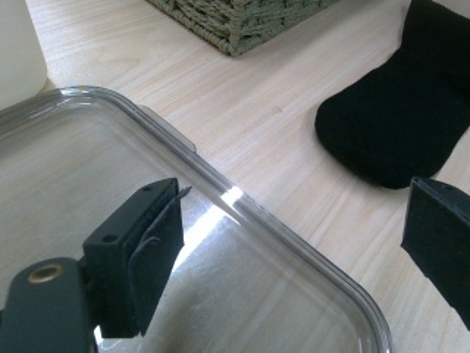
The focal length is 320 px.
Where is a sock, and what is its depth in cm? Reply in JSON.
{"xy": [391, 124], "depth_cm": 20.9}
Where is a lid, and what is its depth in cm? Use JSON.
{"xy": [53, 159], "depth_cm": 14.9}
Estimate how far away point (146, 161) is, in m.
0.159
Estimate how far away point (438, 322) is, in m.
0.144
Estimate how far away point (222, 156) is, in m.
0.172
